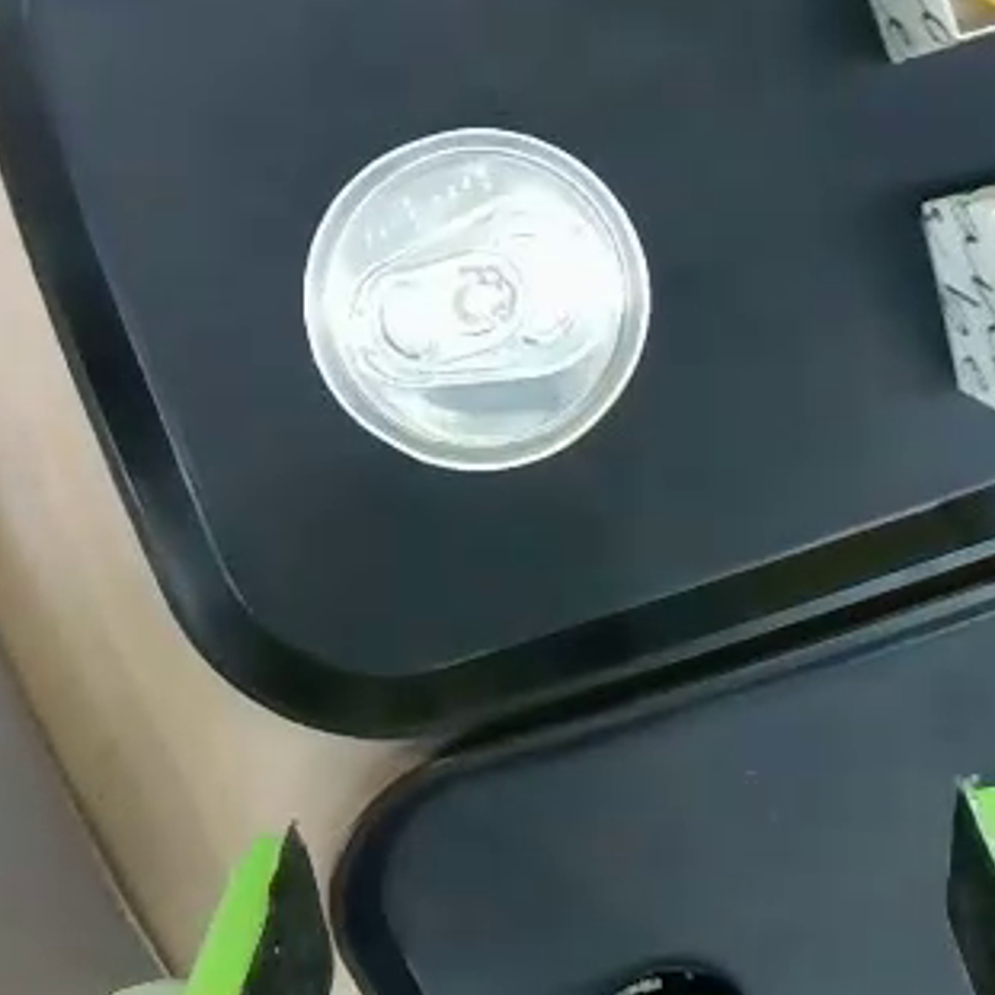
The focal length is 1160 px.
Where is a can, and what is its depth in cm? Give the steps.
Location: (475, 299)
Opposite edges: (355, 419), (597, 177)
Apparent size = sqrt((597 - 355)^2 + (419 - 177)^2) = 342 px
Real size: about 8.6 cm
Depth = focal length * real size / apparent size = 1160 * 8.6 / 342 = 29.2 cm
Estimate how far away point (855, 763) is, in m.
0.323
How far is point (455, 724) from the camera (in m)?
0.314
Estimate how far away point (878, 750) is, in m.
0.322
